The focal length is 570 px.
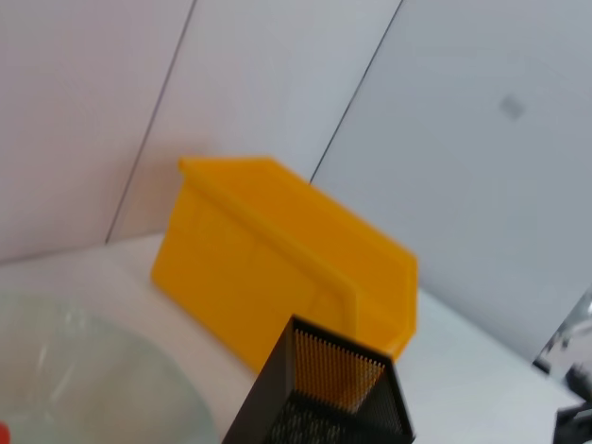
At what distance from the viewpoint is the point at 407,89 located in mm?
800

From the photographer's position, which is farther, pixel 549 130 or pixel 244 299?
pixel 549 130

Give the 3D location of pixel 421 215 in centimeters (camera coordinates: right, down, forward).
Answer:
(17.8, -0.9, 81.8)

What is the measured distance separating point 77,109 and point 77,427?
220 mm

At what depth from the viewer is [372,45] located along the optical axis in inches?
30.99

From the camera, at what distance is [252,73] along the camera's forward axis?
57.9 centimetres

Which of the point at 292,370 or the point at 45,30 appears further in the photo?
the point at 45,30

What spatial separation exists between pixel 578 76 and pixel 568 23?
0.210 feet

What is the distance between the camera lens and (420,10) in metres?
0.774

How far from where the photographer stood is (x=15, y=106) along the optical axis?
0.375m

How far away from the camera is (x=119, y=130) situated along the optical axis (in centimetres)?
46.7

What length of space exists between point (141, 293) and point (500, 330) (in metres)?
0.519

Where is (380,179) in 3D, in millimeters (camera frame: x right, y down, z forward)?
(122, -61, 837)

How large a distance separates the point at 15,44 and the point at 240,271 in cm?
21.9

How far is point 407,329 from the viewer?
521 mm

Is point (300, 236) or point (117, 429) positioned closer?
point (117, 429)

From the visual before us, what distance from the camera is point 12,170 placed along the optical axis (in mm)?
403

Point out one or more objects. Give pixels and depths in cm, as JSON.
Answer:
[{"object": "trash can", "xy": [278, 270], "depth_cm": 43.3}, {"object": "pen holder", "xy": [325, 402], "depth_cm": 28.9}]
